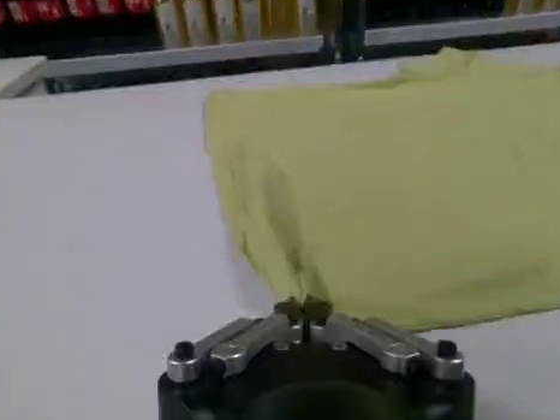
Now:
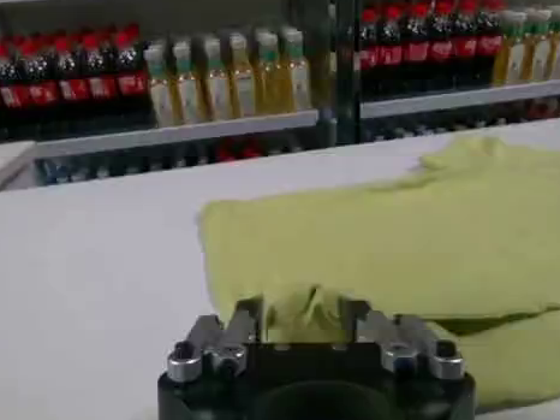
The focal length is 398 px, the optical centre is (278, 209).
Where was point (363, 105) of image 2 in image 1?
[368, 31]
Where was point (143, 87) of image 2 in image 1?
[149, 5]
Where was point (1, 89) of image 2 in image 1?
[9, 4]
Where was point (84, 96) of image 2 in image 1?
[90, 14]
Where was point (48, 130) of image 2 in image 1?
[57, 48]
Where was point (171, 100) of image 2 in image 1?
[177, 20]
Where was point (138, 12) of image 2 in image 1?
out of view
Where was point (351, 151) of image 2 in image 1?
[347, 68]
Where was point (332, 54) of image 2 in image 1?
out of view
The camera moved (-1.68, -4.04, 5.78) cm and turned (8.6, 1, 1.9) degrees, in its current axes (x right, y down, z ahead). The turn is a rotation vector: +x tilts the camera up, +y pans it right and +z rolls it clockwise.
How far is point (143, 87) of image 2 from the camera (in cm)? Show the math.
Match in image 1: (149, 5)
Lens distortion: small
Without the rotation = (149, 5) rotated by (-8.6, -1, -1.9) degrees = (144, 79)
Shift in y = 79 − 87 = -8 px, too small to triangulate
Estimated depth ≈ 99.3 cm
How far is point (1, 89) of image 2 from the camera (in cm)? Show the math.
Match in image 1: (9, 4)
Lens distortion: small
Without the rotation = (9, 4) rotated by (-8.6, -1, -1.9) degrees = (10, 81)
Shift in x = 10 − 1 = 9 px, too small to triangulate
Estimated depth ≈ 94.4 cm
